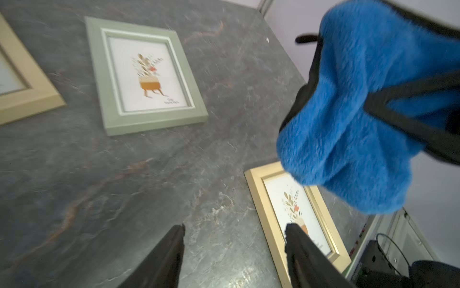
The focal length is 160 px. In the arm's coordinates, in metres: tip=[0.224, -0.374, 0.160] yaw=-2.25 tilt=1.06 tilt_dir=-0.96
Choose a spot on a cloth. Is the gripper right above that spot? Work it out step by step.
Cloth: at (361, 112)
Spot straight below the gripper: (181, 238)
Offset right in the picture ≈ 0.092 m
Offset up in the picture ≈ 0.080 m
Picture right, in the arm's axes = (cos(yaw), sin(yaw)) = (cos(-2.25), sin(-2.25)) = (-0.628, -0.778)
Picture up, in the arm's axes = (-sin(yaw), cos(yaw)) = (0.778, -0.628)
Move = offset right × picture right + offset up × picture up = 0.092 × (-0.628, -0.778) + 0.080 × (0.778, -0.628) = (0.004, -0.122) m
Target = tip + move = (0.224, -0.374) + (0.004, -0.122) = (0.228, -0.496) m
Distance to move = √(0.004² + (-0.122)²) = 0.122 m
Lined up (within 0.02 m)? 0.122 ≥ 0.02, so no
